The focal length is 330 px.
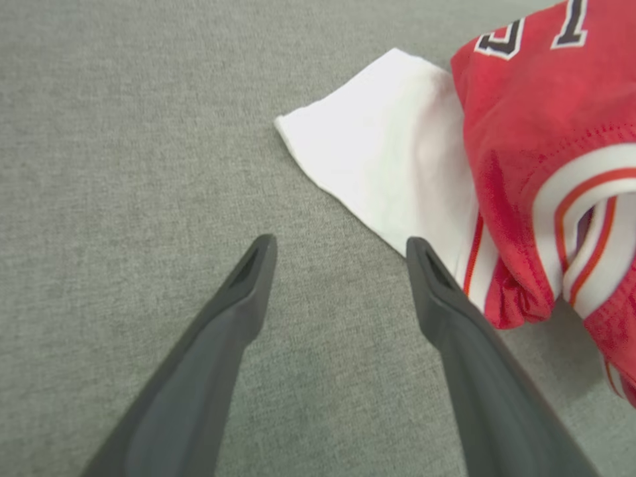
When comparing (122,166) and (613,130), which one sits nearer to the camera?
(613,130)

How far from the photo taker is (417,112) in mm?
176

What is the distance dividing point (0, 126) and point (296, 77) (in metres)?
0.136

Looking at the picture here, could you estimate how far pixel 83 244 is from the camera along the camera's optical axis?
120mm

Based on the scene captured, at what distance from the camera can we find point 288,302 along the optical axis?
132 millimetres

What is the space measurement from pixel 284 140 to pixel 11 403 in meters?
0.141

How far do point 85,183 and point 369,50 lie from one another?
0.184 m

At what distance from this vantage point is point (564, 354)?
0.162 meters

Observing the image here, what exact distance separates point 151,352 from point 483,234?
0.151m

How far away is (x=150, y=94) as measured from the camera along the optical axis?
152 millimetres

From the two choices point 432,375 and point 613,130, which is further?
point 432,375

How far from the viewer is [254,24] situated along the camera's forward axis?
0.632ft

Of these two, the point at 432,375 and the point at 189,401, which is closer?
the point at 189,401

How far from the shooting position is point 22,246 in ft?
0.377

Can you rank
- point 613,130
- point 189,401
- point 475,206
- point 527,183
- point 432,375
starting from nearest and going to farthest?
point 189,401 → point 613,130 → point 527,183 → point 432,375 → point 475,206

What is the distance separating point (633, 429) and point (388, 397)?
152 millimetres

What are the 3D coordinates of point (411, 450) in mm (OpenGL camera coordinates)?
(37, -84, -127)

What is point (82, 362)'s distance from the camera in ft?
0.354

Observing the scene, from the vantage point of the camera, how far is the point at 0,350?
0.339 feet

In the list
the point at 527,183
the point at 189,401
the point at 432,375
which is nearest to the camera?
the point at 189,401

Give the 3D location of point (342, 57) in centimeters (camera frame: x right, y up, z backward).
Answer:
(1.6, 11.5, -19.9)

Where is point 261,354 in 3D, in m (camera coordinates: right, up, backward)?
(-0.021, -0.043, -0.123)

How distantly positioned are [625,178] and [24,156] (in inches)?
8.61
